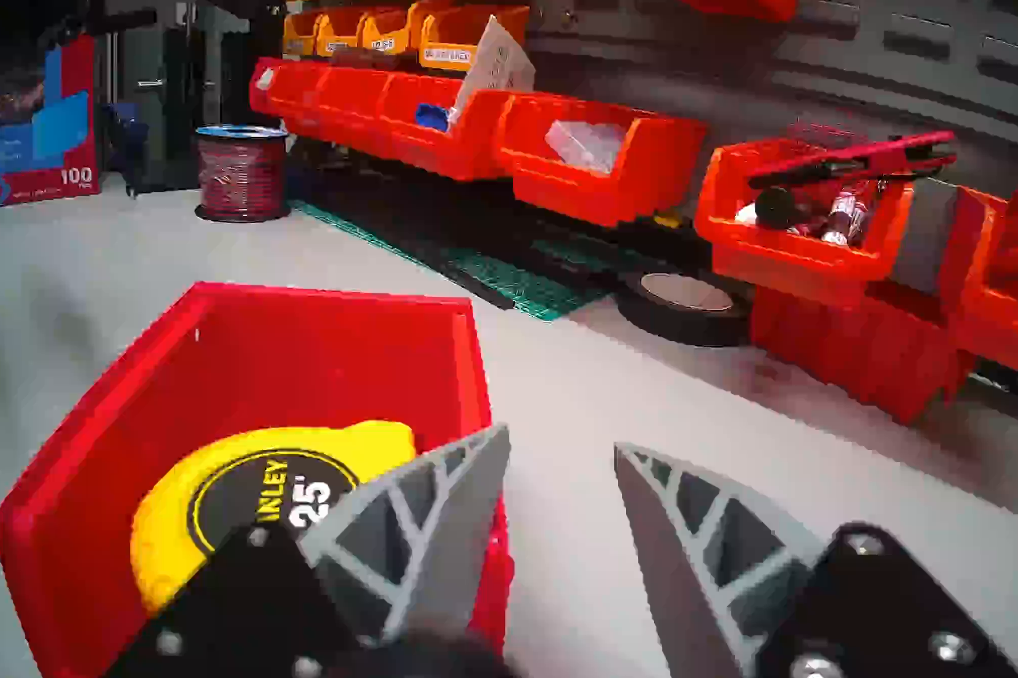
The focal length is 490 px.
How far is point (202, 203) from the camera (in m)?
0.466
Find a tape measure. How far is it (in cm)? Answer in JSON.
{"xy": [267, 475], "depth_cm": 12.4}
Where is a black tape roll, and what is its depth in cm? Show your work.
Pixel: (670, 305)
Edge pixels: (616, 292), (748, 325)
Size in the image = √((748 − 616)² + (325 − 292)²) = 136 px
Actual size ≈ 10.8 cm
Distance = focal length × actual size ÷ size in the image = 490 × 10.8 ÷ 136 = 38.9 cm
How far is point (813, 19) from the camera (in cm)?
36.0
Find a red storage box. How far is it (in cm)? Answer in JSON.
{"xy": [361, 357], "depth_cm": 18.2}
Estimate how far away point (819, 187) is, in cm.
31.0
